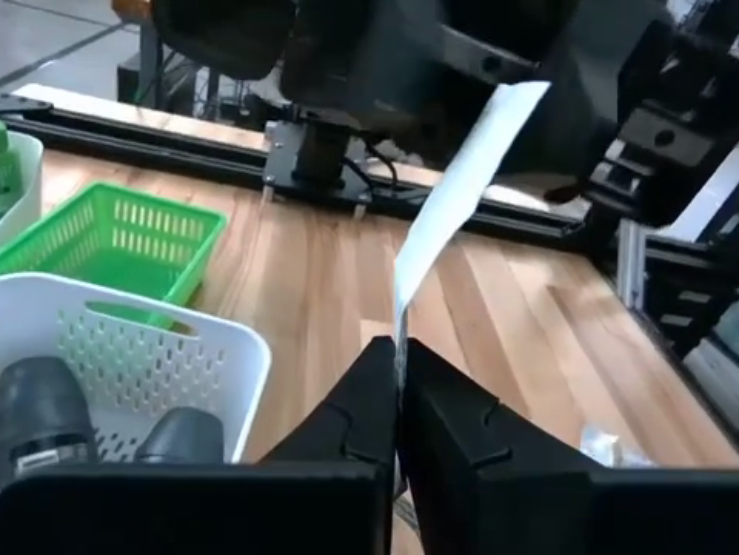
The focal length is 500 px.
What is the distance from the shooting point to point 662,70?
0.156 metres

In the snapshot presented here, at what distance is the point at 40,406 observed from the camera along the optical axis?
234mm

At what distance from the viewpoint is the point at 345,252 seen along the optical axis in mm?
519

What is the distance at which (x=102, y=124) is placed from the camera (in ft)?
1.870

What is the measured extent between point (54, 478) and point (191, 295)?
387 millimetres

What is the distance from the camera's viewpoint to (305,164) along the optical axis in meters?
0.576

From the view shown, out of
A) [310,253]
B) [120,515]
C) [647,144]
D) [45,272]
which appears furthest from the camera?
[310,253]

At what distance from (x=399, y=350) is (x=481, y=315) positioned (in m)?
0.410

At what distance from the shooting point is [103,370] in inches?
10.72

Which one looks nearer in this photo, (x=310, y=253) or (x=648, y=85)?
(x=648, y=85)

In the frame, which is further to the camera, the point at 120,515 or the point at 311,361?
the point at 311,361

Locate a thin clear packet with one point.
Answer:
[468, 184]

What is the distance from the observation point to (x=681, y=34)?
152 millimetres

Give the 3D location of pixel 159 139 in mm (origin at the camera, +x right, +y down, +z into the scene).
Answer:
(-250, -164, 582)

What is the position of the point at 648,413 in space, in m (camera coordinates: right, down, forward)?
(0.237, 0.116, 0.430)

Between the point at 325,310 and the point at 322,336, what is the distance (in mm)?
34

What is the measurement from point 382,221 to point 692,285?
0.445 meters

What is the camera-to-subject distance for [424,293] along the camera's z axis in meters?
0.494
